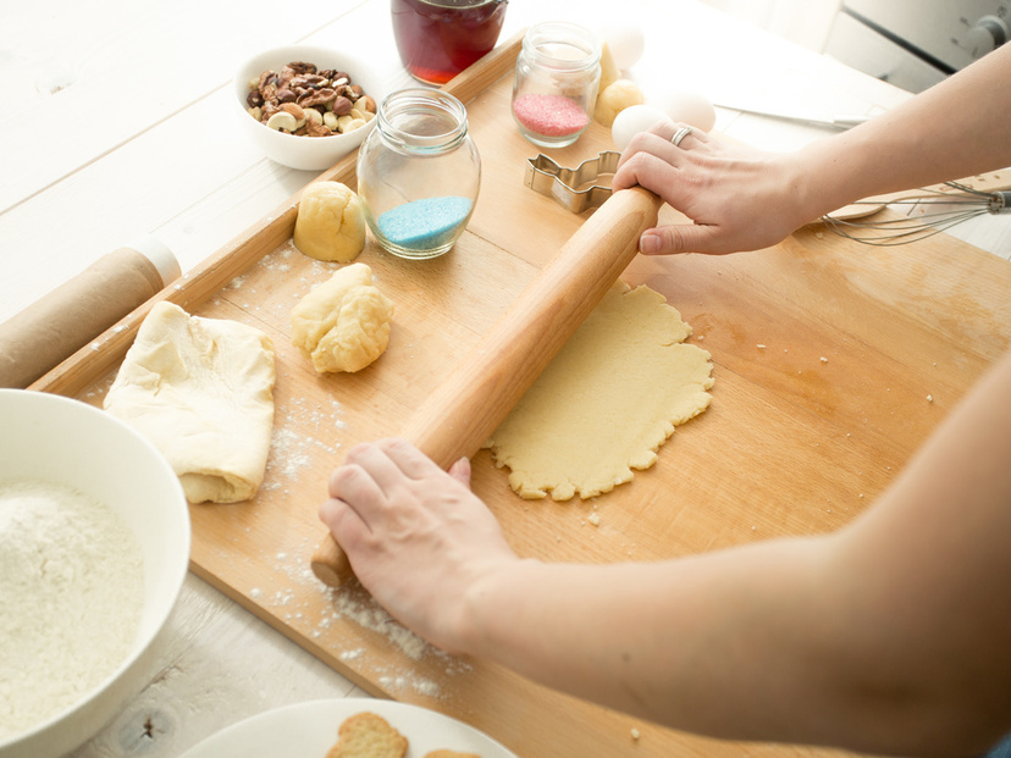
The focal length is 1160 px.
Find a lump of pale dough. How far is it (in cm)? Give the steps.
Pixel: (202, 399)
Edge pixels: (158, 304), (246, 499)
Span in the image = √((246 - 158)² + (499 - 304)²) = 214 px
Real span ≈ 14.1 cm
Distance from the camera = focal length × real span / span in the image = 1160 × 14.1 / 214 = 76.4 cm
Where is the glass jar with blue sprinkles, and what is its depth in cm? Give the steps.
Pixel: (419, 173)
Edge pixels: (414, 258), (423, 88)
Span in the image = √((423 - 414)² + (258 - 88)²) = 170 px
Real span ≈ 12.6 cm
Distance from the camera = focal length × real span / span in the image = 1160 × 12.6 / 170 = 86.0 cm
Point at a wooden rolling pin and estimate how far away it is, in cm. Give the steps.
Pixel: (520, 344)
Edge pixels: (322, 579), (648, 194)
Span in the image = √((648 - 322)² + (579 - 194)²) = 504 px
Real span ≈ 34.5 cm
Distance from the camera = focal length × real span / span in the image = 1160 × 34.5 / 504 = 79.4 cm
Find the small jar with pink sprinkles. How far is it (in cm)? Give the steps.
Pixel: (556, 83)
Edge pixels: (546, 147), (565, 22)
Span in the image = √((565 - 546)² + (147 - 22)²) = 126 px
Real span ≈ 10.8 cm
Distance from the camera = focal length × real span / span in the image = 1160 × 10.8 / 126 = 99.4 cm
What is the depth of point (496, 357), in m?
0.775
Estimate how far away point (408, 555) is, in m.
0.676
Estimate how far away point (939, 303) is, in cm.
92.6
